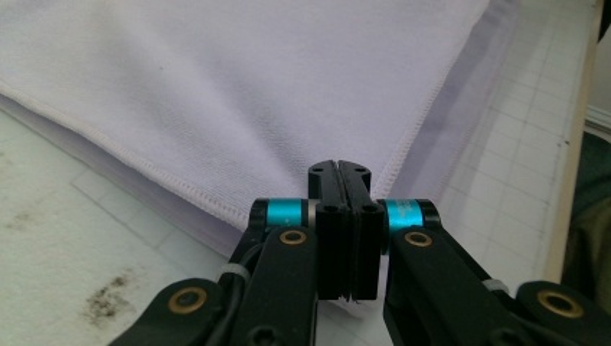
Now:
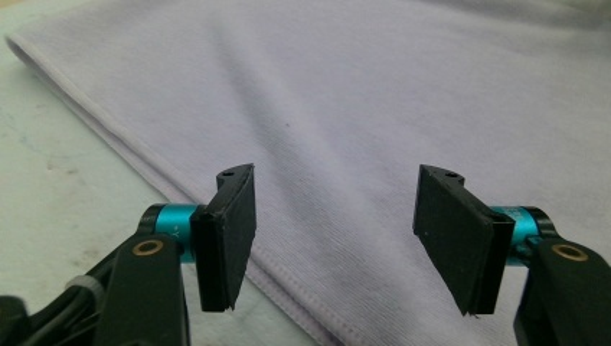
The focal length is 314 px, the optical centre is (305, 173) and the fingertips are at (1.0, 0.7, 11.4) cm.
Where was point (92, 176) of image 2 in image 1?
[19, 156]
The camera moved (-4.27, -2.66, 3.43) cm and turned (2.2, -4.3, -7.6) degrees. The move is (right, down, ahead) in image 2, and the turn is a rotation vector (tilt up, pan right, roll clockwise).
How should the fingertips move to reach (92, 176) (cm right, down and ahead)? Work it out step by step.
In image 1: (19, 156)
Lens distortion: small
Without the rotation = (19, 156) rotated by (-2.2, 4.3, 7.6) degrees = (64, 135)
Disparity in y = 135 − 176 = -41 px
Pixels from centre = 135 − 173 = -38 px
Depth = (focal length × move down − pixels from centre × move ahead) / disparity = (314 × (-2.66) − (-38) × 3.43) / (-41) = (-835.24 − (-130.34)) / (-41) = -704.9 / (-41) = 17.2 cm
Right of the camera = (x − centre x) × depth / focal length = (92 − 305) × 17.2 / 314 = -11.7 cm
Down from the camera = (y − centre y) × depth / focal length = (176 − 173) × 17.2 / 314 = 0.2 cm
From the fingertips = (right, down, depth) − fingertips = (-11.7, 0.2, 17.2) − (1.0, 0.7, 11.4) = (-12.7, -0.5, 5.8) cm
Between the fingers? no
